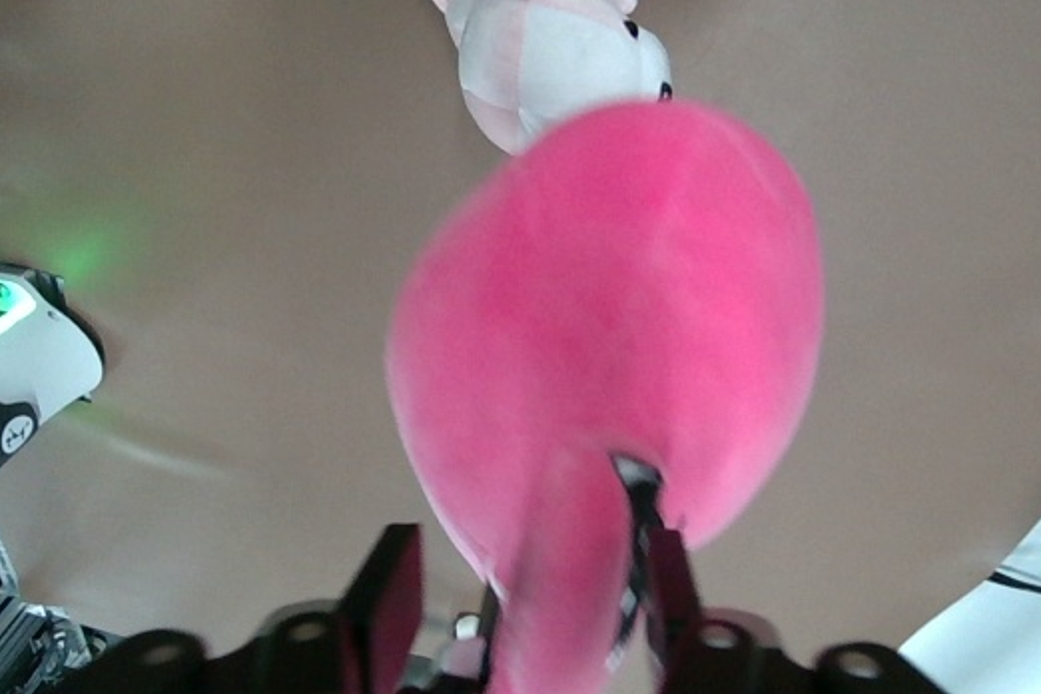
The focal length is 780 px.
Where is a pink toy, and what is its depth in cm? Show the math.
Location: (625, 324)
Edges: (399, 297), (719, 533)
Apparent size = sqrt((719 - 399)^2 + (533 - 297)^2) = 398 px
True size: about 9.1 cm
Distance = focal length * true size / apparent size = 780 * 9.1 / 398 = 17.8 cm
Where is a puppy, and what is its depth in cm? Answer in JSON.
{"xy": [545, 22], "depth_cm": 36.9}
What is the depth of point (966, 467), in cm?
68.1
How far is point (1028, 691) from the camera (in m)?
0.87
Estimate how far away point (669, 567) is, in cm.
14.2
